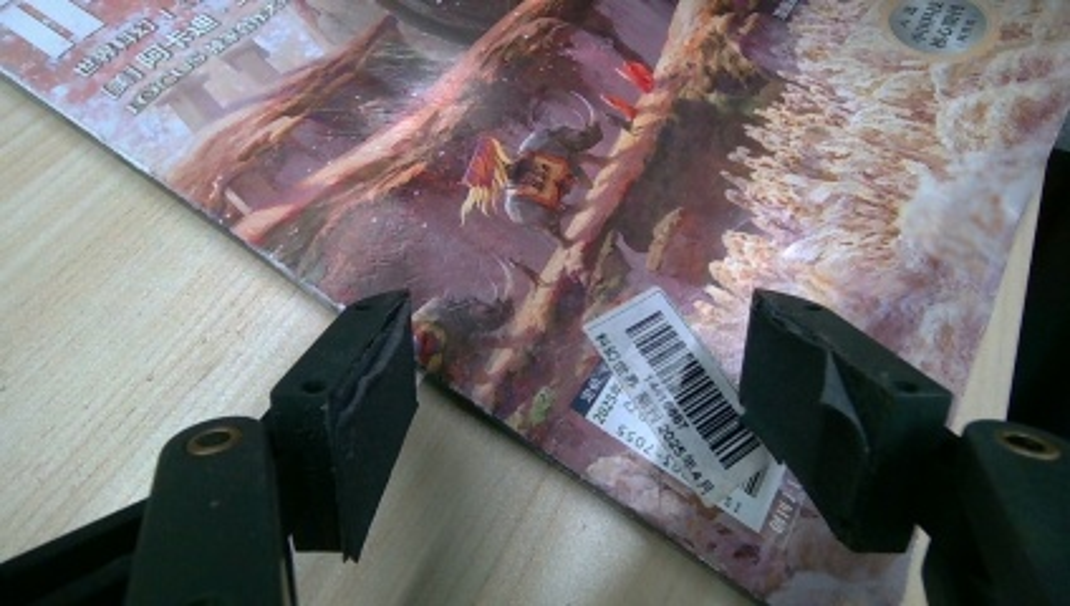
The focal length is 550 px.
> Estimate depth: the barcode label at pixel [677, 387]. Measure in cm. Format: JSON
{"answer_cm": 11.5}
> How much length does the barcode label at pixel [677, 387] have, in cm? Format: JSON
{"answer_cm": 4.3}
